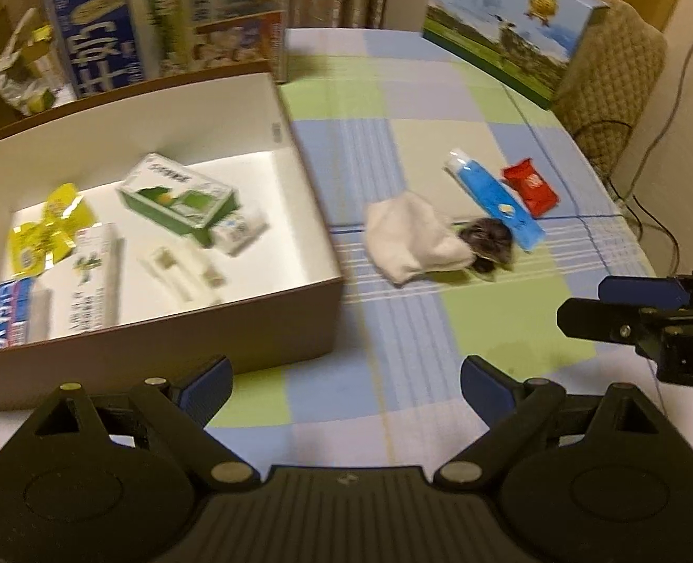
Prompt: what's the real distance the surface at (x=590, y=335) to the surface at (x=437, y=96)
Tell me briefly.
Response: Straight line: 468 mm.

Prompt: is the surface at (x=437, y=96) behind the surface at (x=268, y=227) depth-wise
Write 1 for yes and 0 for no.
Response: 1

Prompt: Give me the range from the camera to the surface at (x=242, y=90). Answer in a sentence.
Response: It's 340 mm away.

Prompt: What's the range from the camera to the surface at (x=554, y=203)? Tell me briefly.
Response: 419 mm.

Prompt: Depth of the surface at (x=259, y=166) from the viewer? Tell me briefly.
Response: Roughly 407 mm.

